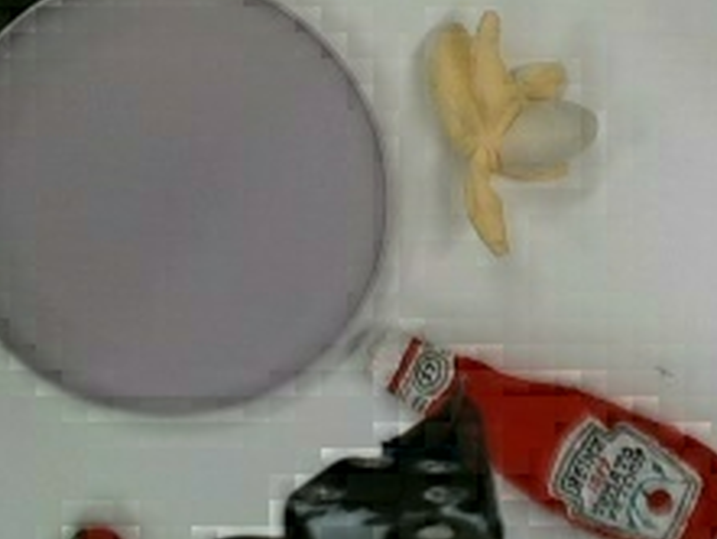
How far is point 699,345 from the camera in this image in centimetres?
57.2

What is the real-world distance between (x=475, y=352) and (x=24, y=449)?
0.26m

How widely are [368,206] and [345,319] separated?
0.218ft

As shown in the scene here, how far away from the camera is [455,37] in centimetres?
56.5

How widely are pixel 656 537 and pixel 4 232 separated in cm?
39.6

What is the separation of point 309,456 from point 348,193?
0.15 meters

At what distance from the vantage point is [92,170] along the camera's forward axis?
580 mm

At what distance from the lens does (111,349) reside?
57.9cm

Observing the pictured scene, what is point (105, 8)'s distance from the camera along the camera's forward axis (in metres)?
0.56

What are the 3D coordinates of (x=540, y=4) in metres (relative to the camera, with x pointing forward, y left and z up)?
(0.573, -0.105, 0.153)

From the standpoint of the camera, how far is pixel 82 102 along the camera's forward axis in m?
0.58

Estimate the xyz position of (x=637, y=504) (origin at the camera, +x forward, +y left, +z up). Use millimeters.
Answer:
(529, -149, -126)

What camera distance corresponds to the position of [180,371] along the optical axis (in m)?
0.58

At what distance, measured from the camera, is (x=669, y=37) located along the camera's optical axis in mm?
571

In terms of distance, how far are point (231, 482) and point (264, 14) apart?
26.6cm

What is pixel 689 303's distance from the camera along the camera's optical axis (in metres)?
0.57

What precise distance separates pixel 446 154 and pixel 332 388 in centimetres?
15.0

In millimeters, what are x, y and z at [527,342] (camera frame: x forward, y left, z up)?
(575, -98, -42)
